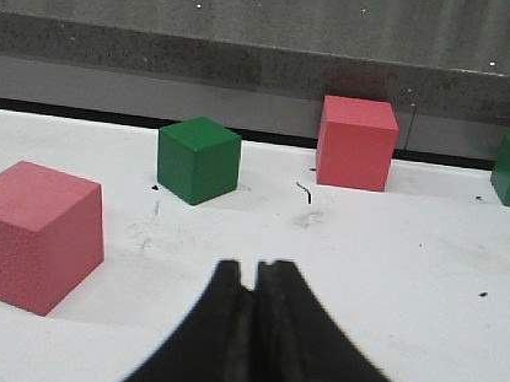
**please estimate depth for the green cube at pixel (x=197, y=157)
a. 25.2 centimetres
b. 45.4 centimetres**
b. 45.4 centimetres

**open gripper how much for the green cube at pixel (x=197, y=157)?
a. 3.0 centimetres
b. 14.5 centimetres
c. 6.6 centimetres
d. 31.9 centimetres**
c. 6.6 centimetres

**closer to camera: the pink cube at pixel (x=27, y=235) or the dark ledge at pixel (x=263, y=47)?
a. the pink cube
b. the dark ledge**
a. the pink cube

